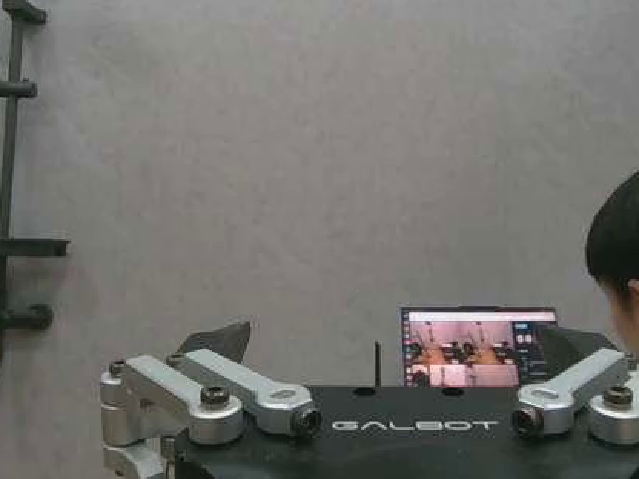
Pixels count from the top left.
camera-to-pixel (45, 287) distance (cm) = 148
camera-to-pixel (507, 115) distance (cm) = 149
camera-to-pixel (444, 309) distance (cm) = 132
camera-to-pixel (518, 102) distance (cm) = 149
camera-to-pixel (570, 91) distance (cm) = 149
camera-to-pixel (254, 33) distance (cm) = 149
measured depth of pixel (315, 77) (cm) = 149
